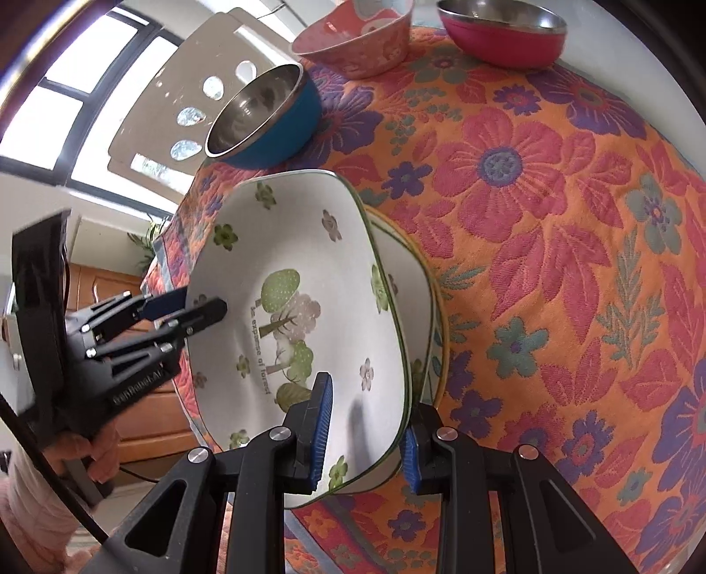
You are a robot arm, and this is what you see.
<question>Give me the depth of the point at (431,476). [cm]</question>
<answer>6.4cm</answer>
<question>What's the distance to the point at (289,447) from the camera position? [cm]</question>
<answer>7.2cm</answer>
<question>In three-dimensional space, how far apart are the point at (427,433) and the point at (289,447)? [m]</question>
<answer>0.043m</answer>
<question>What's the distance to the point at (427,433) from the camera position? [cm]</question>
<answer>7.8cm</answer>
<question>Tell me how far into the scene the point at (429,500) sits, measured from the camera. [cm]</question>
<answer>14.5cm</answer>
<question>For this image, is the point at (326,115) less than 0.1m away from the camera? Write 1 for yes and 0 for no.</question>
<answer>0</answer>
